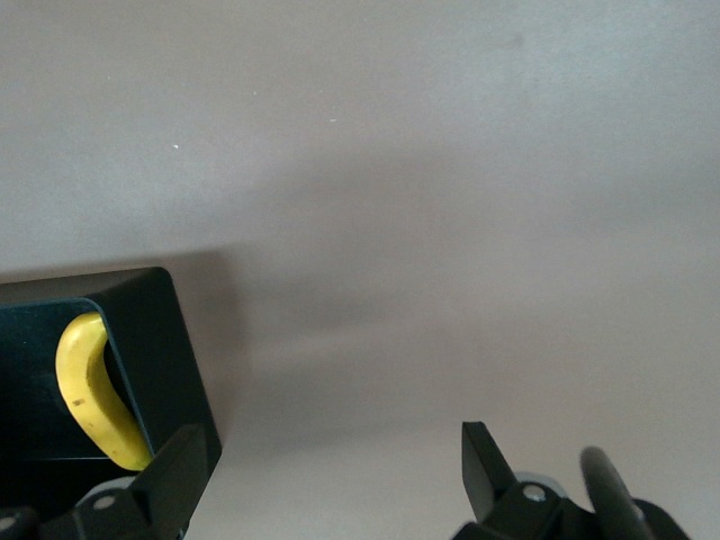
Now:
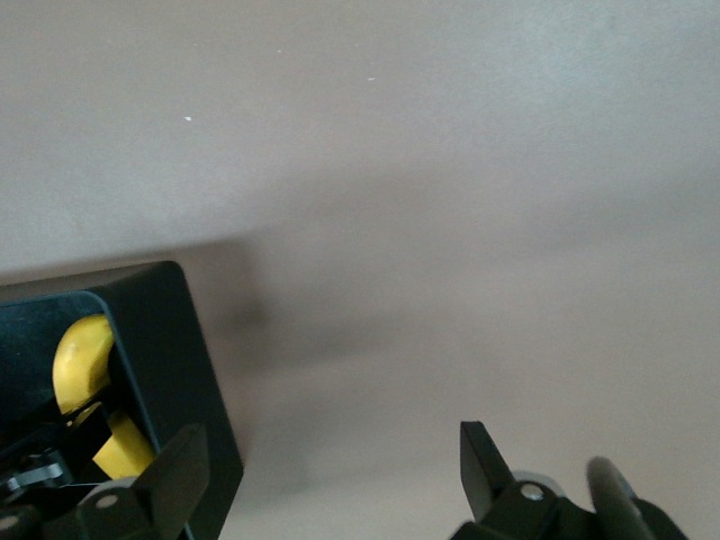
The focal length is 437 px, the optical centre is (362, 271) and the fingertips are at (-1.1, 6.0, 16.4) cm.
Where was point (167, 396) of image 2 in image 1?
[153, 385]
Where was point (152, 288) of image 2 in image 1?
[141, 293]
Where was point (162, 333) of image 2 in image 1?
[150, 331]
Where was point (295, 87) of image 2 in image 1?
[268, 123]
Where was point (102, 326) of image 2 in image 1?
[98, 323]
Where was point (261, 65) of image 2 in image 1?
[239, 104]
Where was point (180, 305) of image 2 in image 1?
[167, 306]
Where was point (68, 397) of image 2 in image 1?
[68, 383]
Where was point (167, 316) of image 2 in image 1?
[154, 316]
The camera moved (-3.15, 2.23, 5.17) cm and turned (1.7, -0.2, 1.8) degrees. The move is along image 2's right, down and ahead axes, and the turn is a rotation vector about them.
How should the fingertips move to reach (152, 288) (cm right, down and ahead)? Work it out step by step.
Same point in image 1: (141, 293)
Lens distortion: small
Corrected for the turn = (141, 293) rotated by (-1.7, 0.2, -1.8) degrees = (143, 313)
Parallax in y = 313 - 288 = 25 px
Pixels from centre = 313 - 271 = 42 px
Depth = (focal length * move down - pixels from centre * move ahead) / parallax = (437 * 2.23 - 42 * 5.17) / 25 = (974.51 - 217.14) / 25 = 757.37 / 25 = 30.3 cm
Right of the camera = (x - centre x) * depth / focal length = (152 - 362) * 30.3 / 437 = -14.6 cm
Down from the camera = (y - centre y) * depth / focal length = (288 - 271) * 30.3 / 437 = 1.2 cm
Offset = (right, down, depth) - fingertips = (-14.6, 1.2, 30.3) - (-1.1, 6.0, 16.4) = (-13.5, -4.8, 13.9) cm
Between the fingers? no
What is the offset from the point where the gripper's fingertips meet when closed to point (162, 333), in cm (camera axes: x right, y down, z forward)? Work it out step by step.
Same point in image 1: (150, 331)
Lens distortion: small
Corrected for the turn = (150, 331) rotated by (-1.7, 0.2, -1.8) degrees = (153, 351)
Parallax in y = 351 - 333 = 18 px
Pixels from centre = 351 - 271 = 80 px
Depth = (focal length * move down - pixels from centre * move ahead) / parallax = (437 * 2.23 - 80 * 5.17) / 18 = (974.51 - 413.6) / 18 = 560.91 / 18 = 31.2 cm
Right of the camera = (x - centre x) * depth / focal length = (162 - 362) * 31.2 / 437 = -14.3 cm
Down from the camera = (y - centre y) * depth / focal length = (333 - 271) * 31.2 / 437 = 4.4 cm
Offset = (right, down, depth) - fingertips = (-14.3, 4.4, 31.2) - (-1.1, 6.0, 16.4) = (-13.2, -1.6, 14.8) cm
Between the fingers? no
